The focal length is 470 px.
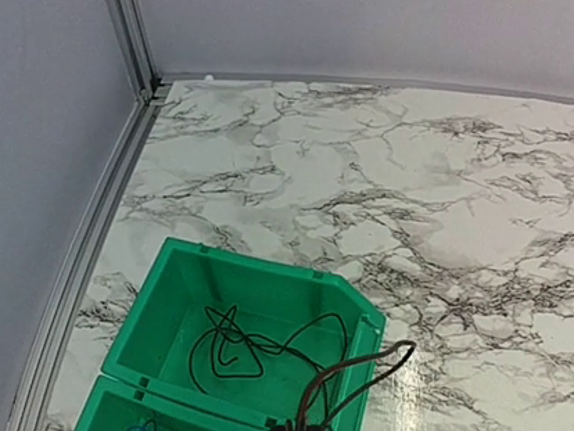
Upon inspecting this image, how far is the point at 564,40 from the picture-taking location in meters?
0.512

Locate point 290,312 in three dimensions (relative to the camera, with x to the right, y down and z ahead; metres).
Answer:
(0.003, 0.079, 0.378)

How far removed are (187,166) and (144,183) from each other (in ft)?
0.171

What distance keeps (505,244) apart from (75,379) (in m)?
0.425

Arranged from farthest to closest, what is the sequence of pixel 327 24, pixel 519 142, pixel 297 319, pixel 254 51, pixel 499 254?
pixel 254 51 > pixel 327 24 > pixel 519 142 > pixel 499 254 > pixel 297 319

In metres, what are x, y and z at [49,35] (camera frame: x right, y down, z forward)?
(-0.252, -0.188, 0.426)

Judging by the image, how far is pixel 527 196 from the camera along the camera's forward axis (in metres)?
0.466

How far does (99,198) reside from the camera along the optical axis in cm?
53.0

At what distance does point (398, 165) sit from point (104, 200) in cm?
33.8

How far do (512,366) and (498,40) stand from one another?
405mm

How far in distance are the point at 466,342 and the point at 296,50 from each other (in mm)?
421

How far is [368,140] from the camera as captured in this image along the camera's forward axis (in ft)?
1.732

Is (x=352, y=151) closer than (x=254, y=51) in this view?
Yes

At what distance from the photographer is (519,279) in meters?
0.406

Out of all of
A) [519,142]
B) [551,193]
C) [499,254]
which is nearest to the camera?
[499,254]

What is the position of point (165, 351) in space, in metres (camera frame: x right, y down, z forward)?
(-0.102, 0.115, 0.375)

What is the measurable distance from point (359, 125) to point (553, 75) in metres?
0.299

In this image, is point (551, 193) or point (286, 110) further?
point (286, 110)

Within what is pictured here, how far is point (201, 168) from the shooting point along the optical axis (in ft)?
1.693

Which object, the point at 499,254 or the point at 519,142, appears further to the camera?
the point at 519,142

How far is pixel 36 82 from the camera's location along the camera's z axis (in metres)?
0.419

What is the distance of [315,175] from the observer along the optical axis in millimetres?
500

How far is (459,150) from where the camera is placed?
0.512 meters
